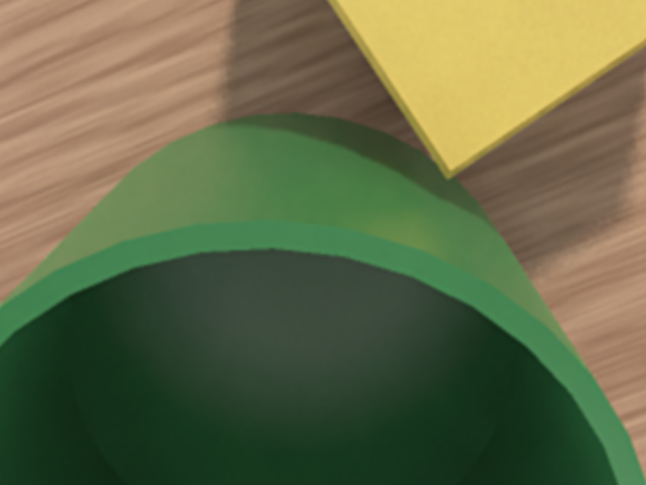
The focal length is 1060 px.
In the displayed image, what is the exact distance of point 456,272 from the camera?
11.1 centimetres

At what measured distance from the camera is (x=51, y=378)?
0.621ft

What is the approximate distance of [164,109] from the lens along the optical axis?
0.194 metres

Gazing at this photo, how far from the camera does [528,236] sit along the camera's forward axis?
0.654 ft

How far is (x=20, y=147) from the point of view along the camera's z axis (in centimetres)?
19.6

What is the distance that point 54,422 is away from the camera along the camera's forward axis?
0.617ft

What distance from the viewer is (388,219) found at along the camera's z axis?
12.0cm
